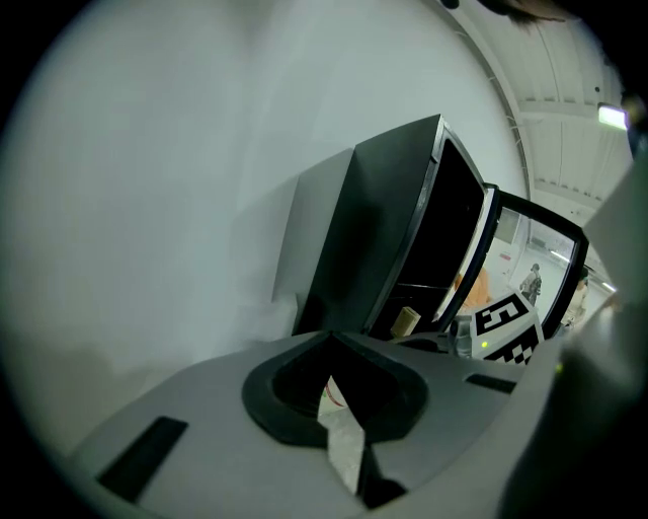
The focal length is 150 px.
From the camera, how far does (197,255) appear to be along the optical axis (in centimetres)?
38.1

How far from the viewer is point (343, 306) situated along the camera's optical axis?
16.23 inches

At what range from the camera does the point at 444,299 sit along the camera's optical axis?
0.460 m

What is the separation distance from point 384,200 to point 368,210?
58mm

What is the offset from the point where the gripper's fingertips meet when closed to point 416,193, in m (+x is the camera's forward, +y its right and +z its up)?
(0.143, 0.162, 0.175)

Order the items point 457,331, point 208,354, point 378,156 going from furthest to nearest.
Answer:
1. point 208,354
2. point 378,156
3. point 457,331

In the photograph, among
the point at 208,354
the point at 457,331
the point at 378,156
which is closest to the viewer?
the point at 457,331

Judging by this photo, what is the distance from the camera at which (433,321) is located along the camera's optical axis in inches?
19.04

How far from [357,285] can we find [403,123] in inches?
27.78

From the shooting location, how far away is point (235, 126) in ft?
0.987

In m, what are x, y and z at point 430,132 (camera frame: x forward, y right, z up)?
(0.222, 0.211, 0.253)

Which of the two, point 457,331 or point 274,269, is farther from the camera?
point 274,269

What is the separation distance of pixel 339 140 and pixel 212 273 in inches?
24.60

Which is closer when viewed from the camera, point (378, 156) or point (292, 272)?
point (378, 156)

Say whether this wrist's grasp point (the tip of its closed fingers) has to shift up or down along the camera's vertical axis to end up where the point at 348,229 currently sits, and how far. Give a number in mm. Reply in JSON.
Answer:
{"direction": "up", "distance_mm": 136}

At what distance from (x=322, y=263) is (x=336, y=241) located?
0.380 ft

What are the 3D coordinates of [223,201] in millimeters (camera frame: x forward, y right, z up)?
(374, -295, 160)

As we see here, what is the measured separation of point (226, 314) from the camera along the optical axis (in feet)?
1.620

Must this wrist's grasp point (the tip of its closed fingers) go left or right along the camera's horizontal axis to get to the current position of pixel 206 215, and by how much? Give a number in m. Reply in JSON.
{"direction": "left", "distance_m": 0.344}

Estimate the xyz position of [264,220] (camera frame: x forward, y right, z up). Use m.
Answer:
(0.445, -0.190, 0.113)

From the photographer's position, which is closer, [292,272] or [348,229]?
[348,229]

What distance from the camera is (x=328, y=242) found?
55.8 cm

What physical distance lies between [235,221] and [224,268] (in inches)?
6.27

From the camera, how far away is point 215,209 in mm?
368

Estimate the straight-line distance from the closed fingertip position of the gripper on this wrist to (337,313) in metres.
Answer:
0.345

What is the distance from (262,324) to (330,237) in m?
0.446

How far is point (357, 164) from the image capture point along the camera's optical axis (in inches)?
17.93
